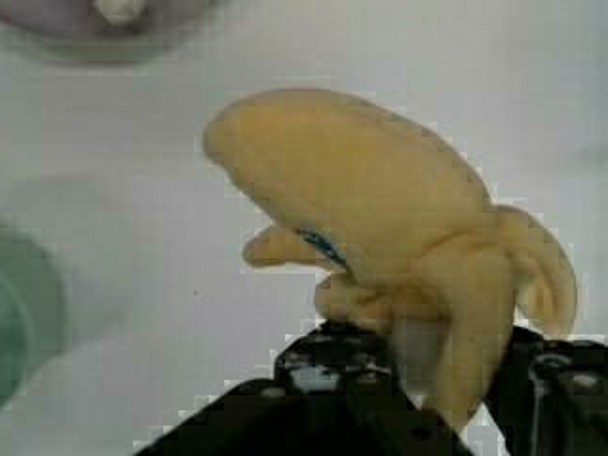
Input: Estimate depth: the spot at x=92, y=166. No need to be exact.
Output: 41 centimeters.
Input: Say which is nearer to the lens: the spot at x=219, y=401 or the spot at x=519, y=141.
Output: The spot at x=219, y=401.
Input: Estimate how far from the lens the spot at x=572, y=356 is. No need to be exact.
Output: 13 centimeters.
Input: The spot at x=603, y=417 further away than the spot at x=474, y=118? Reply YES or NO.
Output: NO.
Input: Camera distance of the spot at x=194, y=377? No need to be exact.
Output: 41 centimeters.
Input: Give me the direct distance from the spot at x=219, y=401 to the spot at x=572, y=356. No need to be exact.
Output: 8 centimeters.
